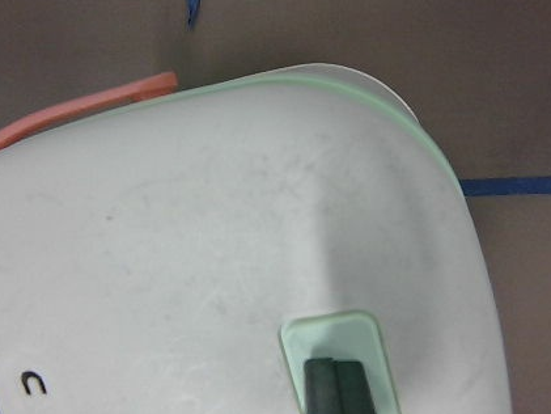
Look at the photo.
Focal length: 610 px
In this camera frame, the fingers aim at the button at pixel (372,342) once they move up.
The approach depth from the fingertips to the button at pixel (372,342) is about 0.006 m.
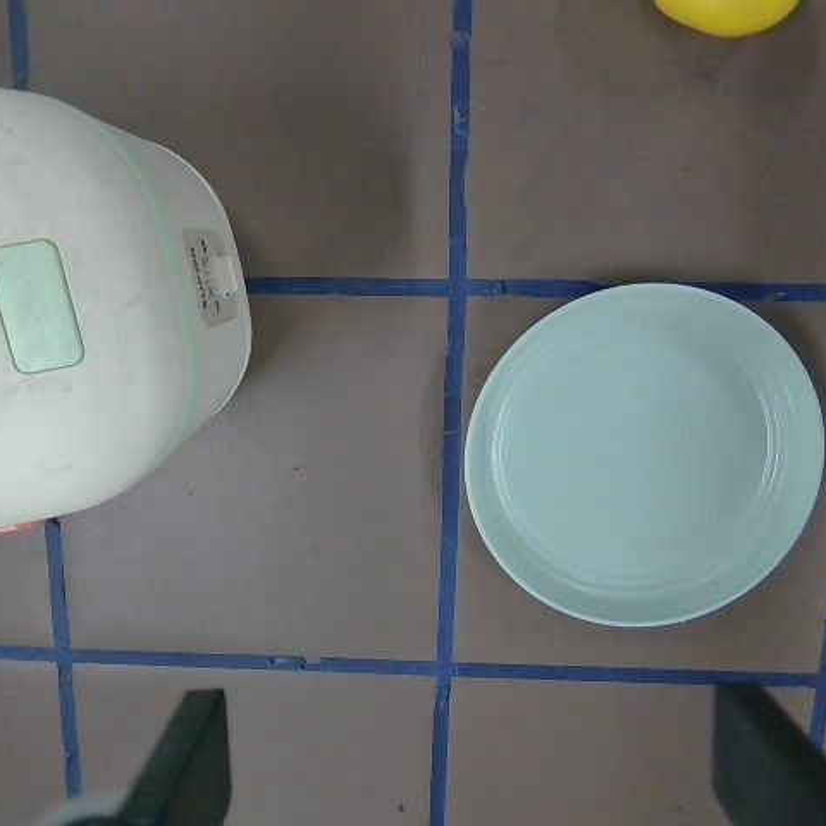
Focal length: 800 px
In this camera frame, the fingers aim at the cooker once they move up.
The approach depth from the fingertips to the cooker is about 0.131 m.
